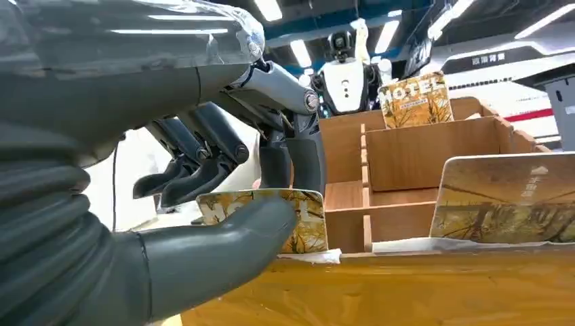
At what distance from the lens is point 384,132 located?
22.5 cm

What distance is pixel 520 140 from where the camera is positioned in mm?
174

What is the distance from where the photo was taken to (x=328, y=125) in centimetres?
25.9

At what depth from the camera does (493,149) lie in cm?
20.5

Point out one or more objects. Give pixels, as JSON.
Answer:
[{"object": "yellow-patterned card", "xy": [302, 215]}]

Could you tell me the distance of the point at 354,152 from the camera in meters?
0.261
